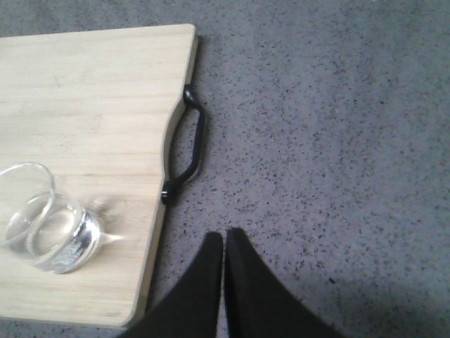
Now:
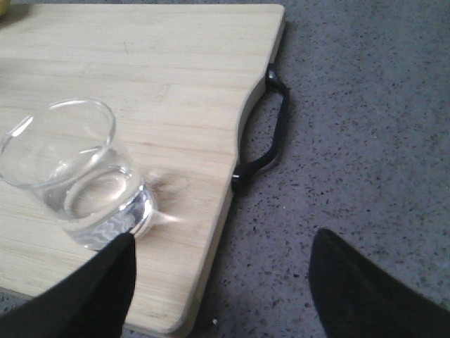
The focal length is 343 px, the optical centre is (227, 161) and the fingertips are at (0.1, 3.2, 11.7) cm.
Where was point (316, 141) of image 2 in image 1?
[228, 149]
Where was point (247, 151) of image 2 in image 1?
[175, 165]
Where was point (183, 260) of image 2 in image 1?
[128, 269]
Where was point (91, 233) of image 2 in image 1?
[52, 263]
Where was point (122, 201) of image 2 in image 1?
[73, 232]
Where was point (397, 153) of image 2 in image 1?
[288, 152]
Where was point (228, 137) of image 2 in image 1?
[155, 160]
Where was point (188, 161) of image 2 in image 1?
[124, 186]
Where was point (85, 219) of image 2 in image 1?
[46, 255]
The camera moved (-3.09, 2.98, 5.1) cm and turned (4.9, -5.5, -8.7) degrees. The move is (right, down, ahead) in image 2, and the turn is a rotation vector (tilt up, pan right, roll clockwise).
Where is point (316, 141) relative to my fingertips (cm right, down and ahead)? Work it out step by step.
Same point in image 1: (228, 149)
Lens distortion: small
With the camera's turn undone = (228, 149) rotated by (-4.9, 5.5, 8.7) degrees = (261, 181)
Parallax in x = 261 - 316 = -55 px
Pixels from centre = 261 - 227 = 34 px
Depth = (focal length · move right - pixels from centre · move ahead) / parallax = (343 · (-3.09) - 34 · 5.1) / (-55) = (-1059.87 - 173.4) / (-55) = -1233.27 / (-55) = 22.4 cm
Right of the camera = (x - centre x) · depth / focal length = (316 - 227) · 22.4 / 343 = 5.8 cm
Down from the camera = (y - centre y) · depth / focal length = (141 - 161) · 22.4 / 343 = -1.3 cm
Offset = (right, down, depth) - fingertips = (5.8, -1.3, 22.4) - (0.1, 3.2, 11.7) = (5.7, -4.5, 10.7) cm
If I closed now, would that point be between the fingertips? no
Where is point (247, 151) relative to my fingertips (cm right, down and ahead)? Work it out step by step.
Same point in image 1: (175, 165)
Lens distortion: small
With the camera's turn undone = (175, 165) rotated by (-4.9, 5.5, 8.7) degrees = (206, 189)
Parallax in x = 206 - 247 = -41 px
Pixels from centre = 206 - 227 = -21 px
Depth = (focal length · move right - pixels from centre · move ahead) / parallax = (343 · (-3.09) - (-21) · 5.1) / (-41) = (-1059.87 - (-107.1)) / (-41) = -952.77 / (-41) = 23.2 cm
Right of the camera = (x - centre x) · depth / focal length = (247 - 227) · 23.2 / 343 = 1.4 cm
Down from the camera = (y - centre y) · depth / focal length = (151 - 161) · 23.2 / 343 = -0.7 cm
Offset = (right, down, depth) - fingertips = (1.4, -0.7, 23.2) - (0.1, 3.2, 11.7) = (1.3, -3.9, 11.5) cm
If I closed now, would that point be between the fingertips? no
